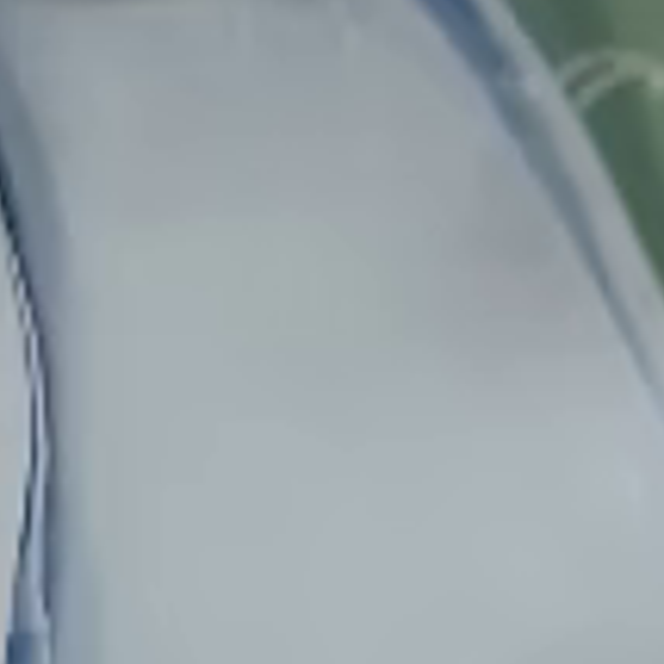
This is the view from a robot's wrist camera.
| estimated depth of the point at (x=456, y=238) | 23.6 cm |
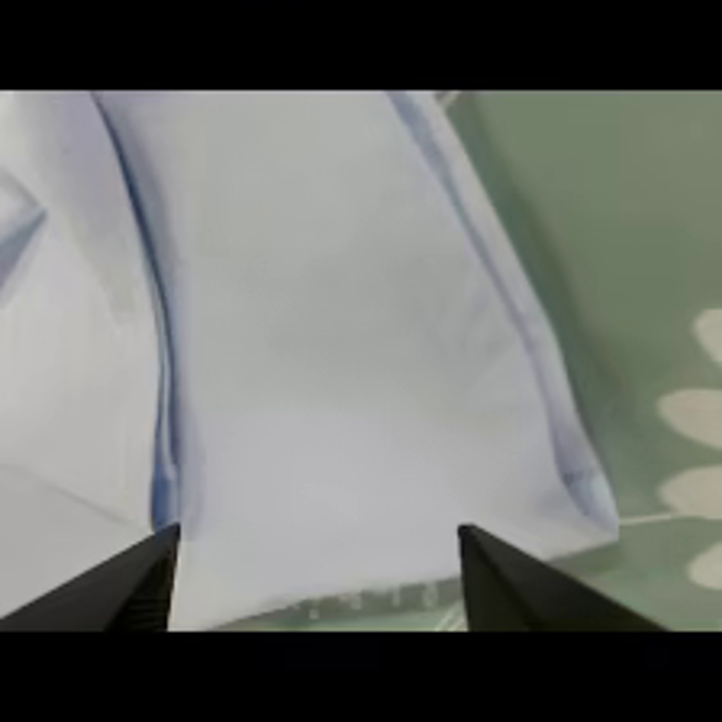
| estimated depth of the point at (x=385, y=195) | 20.5 cm |
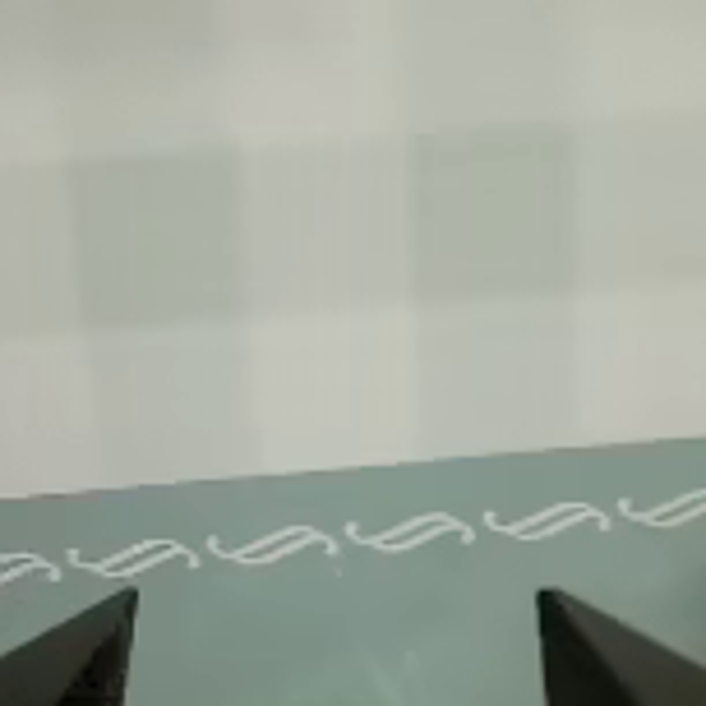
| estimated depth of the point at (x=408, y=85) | 26.3 cm |
